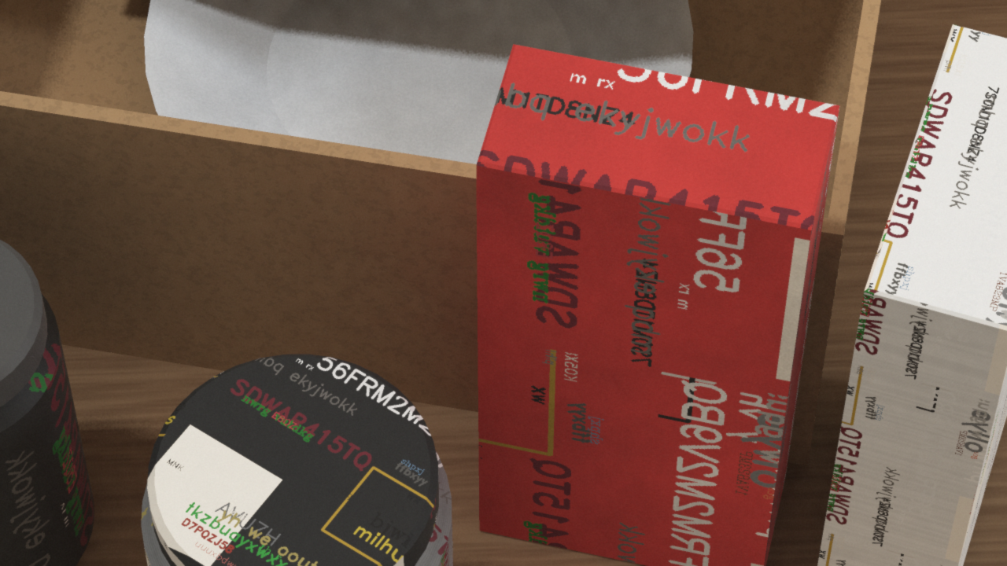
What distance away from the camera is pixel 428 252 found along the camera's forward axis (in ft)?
2.95

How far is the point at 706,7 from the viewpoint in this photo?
1051 mm

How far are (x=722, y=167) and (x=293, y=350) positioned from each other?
21.0cm

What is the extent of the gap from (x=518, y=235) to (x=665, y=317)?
0.152 ft

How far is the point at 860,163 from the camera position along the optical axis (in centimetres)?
101.8

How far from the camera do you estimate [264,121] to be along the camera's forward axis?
1.02m

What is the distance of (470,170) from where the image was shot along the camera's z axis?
0.87 m

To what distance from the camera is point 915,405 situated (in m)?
0.81

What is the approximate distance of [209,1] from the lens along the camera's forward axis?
1.03 meters

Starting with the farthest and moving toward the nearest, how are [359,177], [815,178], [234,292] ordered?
[234,292] > [359,177] > [815,178]

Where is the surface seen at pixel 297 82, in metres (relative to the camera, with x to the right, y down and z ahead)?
(-0.067, -0.066, 1.028)

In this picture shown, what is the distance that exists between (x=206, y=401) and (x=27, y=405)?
61 millimetres

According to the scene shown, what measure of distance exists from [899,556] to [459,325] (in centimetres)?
14.8

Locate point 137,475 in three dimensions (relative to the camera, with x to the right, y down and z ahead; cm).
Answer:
(-11.0, 5.8, 95.1)

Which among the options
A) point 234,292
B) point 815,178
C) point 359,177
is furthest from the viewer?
point 234,292

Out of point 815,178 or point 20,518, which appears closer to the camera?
point 815,178

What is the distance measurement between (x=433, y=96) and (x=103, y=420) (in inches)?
6.14

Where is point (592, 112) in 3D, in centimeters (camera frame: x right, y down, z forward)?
(2.3, -4.3, 79.8)

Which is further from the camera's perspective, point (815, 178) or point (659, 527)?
point (659, 527)

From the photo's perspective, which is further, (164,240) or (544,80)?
(164,240)

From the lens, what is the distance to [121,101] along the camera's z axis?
1.03 m

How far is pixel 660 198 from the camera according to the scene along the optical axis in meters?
0.78

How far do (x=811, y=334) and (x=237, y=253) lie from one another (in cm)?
16.8
